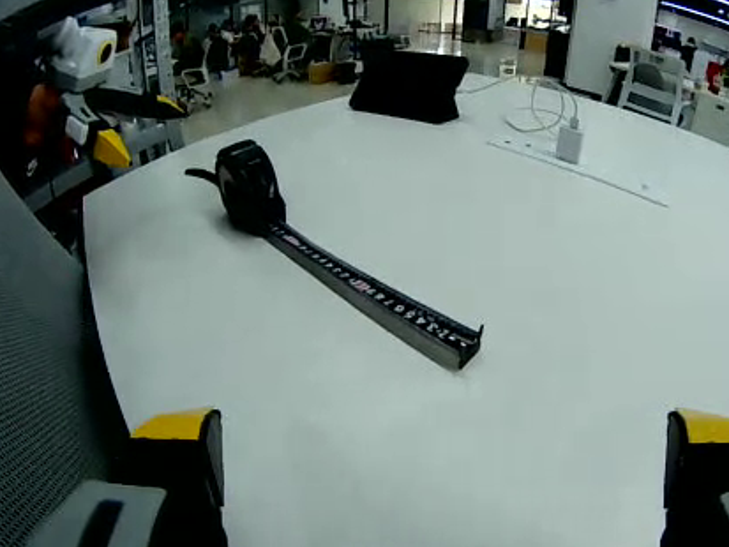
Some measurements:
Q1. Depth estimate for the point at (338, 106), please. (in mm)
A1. 771 mm

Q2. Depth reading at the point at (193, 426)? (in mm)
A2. 100 mm

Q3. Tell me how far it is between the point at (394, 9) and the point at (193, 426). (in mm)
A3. 6353 mm

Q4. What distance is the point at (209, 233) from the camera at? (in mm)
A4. 389 mm

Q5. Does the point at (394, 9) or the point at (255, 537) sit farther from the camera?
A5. the point at (394, 9)

